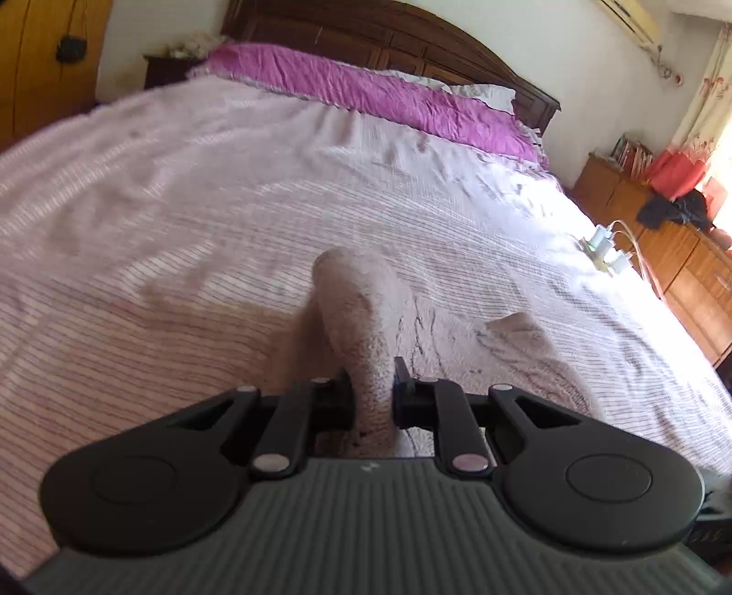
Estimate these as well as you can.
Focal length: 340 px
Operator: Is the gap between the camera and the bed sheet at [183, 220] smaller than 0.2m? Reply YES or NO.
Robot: NO.
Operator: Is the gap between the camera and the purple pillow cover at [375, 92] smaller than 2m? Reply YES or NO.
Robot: YES.
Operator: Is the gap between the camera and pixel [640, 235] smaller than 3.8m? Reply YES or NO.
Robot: YES.
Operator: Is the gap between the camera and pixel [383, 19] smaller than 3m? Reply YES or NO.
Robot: YES.
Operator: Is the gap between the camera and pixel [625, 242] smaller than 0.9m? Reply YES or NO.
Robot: NO.
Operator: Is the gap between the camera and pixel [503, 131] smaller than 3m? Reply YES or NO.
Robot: YES.
